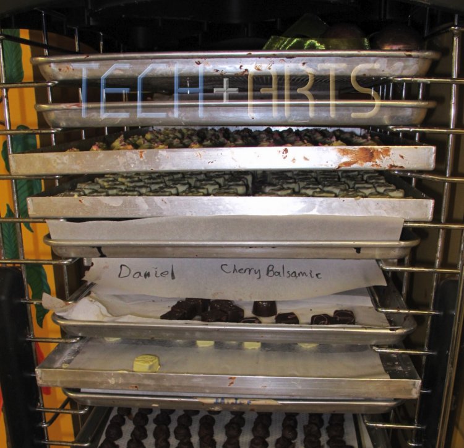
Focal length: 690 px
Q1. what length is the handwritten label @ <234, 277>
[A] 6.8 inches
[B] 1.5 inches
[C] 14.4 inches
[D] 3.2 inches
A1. [C] 14.4 inches

